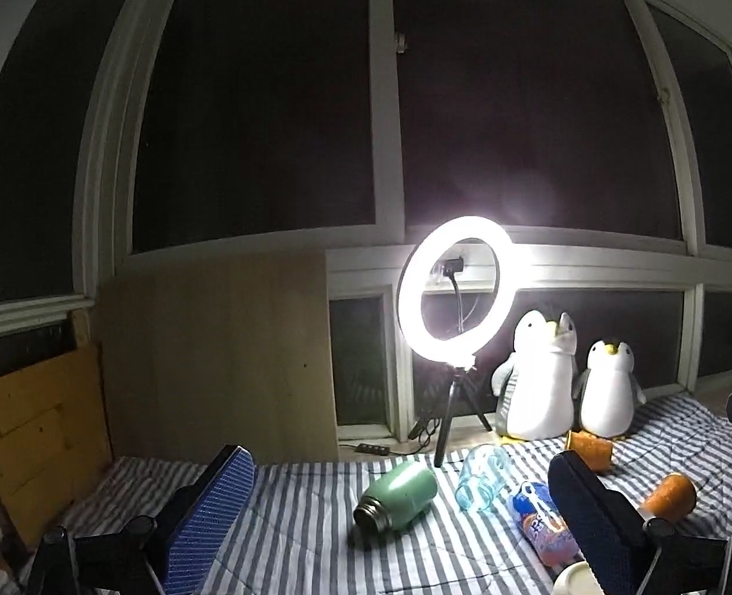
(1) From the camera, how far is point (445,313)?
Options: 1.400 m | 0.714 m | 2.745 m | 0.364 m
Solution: 0.714 m
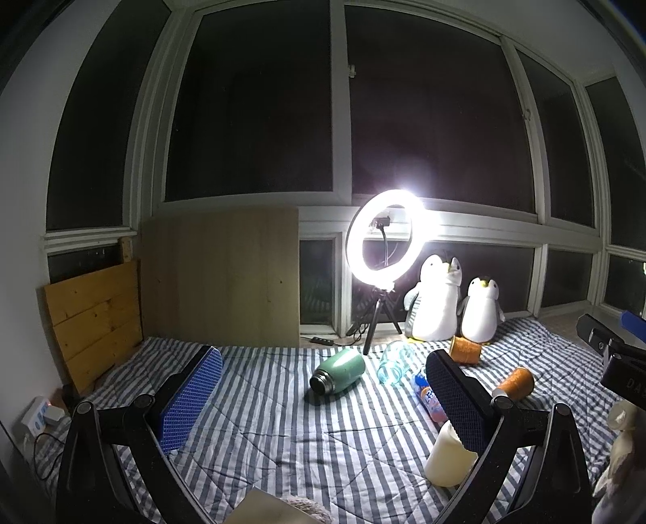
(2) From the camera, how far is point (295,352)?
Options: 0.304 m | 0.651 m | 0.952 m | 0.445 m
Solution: 0.651 m
